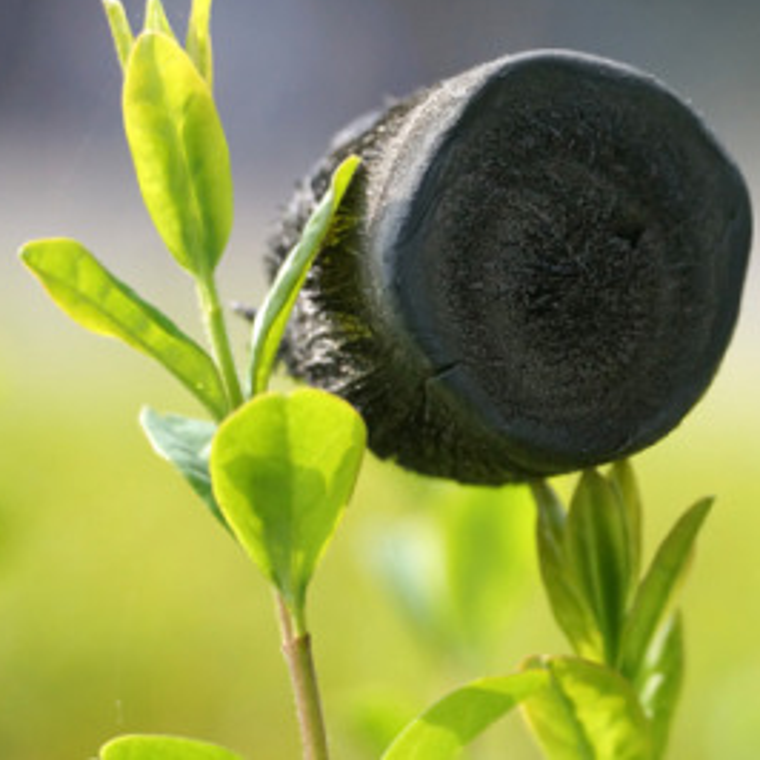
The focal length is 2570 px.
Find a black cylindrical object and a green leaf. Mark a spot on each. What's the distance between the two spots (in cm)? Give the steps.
Black cylindrical object: at (521, 270), depth ~ 21.4 cm
Green leaf: at (178, 152), depth ~ 20.8 cm
Difference in the image plane ~ 2.9 cm
Depth difference = 21.4 - 20.8 = 0.6 cm
Total distance = sqrt(difference in the image plane**2 + depth difference**2) = sqrt(2.9**2 + 0.6**2) = 3.0 cm
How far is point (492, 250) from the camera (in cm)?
21.3
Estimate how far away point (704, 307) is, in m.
0.220
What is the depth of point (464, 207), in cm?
21.1
